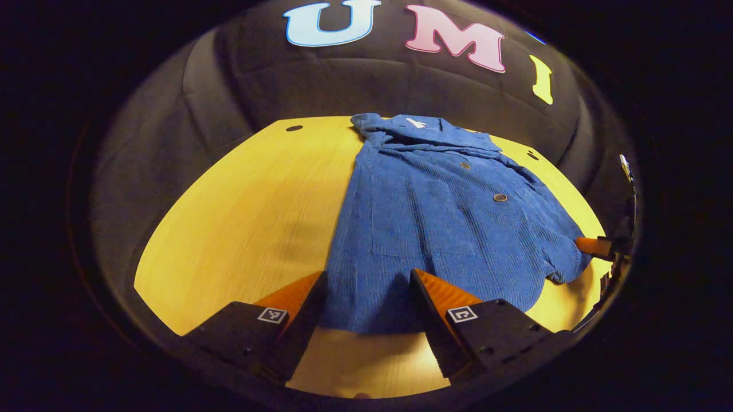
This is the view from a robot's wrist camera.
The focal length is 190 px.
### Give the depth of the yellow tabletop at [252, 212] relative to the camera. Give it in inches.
9.4

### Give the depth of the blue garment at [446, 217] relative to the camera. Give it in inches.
8.7

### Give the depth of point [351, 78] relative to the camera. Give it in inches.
18.2

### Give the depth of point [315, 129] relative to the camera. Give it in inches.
19.4

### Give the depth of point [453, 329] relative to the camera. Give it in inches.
2.5

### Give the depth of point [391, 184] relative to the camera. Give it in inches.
10.8

